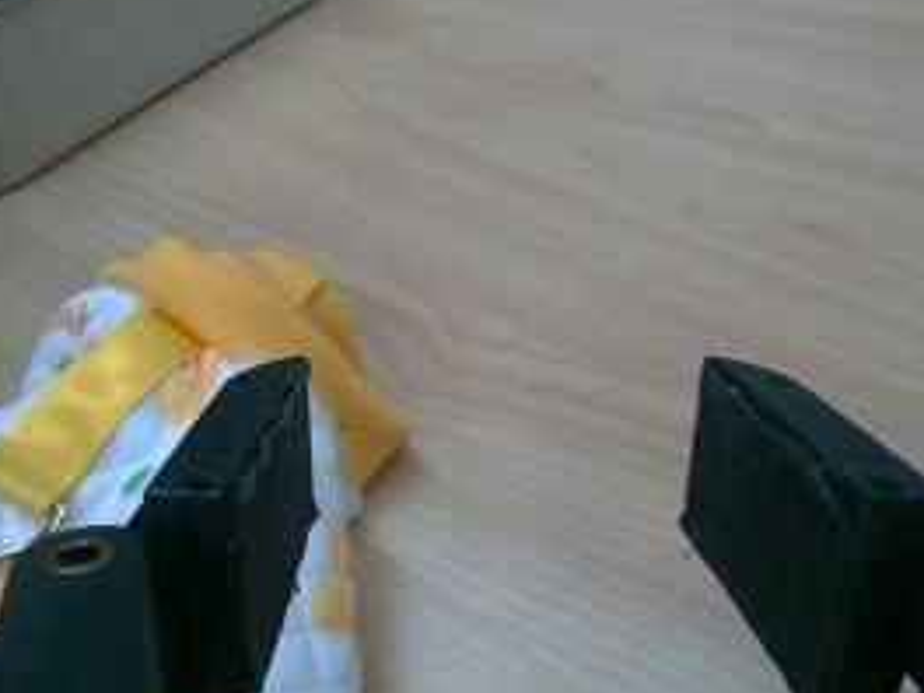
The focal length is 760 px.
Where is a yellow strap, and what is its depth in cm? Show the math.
Location: (36, 460)
Edge pixels: (1, 495), (174, 322)
Size in pixels = sqrt((174 - 1)^2 + (495 - 322)^2) = 245 px
Actual size ≈ 5.4 cm
Depth = focal length * actual size / size in pixels = 760 * 5.4 / 245 = 16.8 cm
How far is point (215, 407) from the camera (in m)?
0.09
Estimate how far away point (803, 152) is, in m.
0.29
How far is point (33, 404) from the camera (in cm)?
16.6
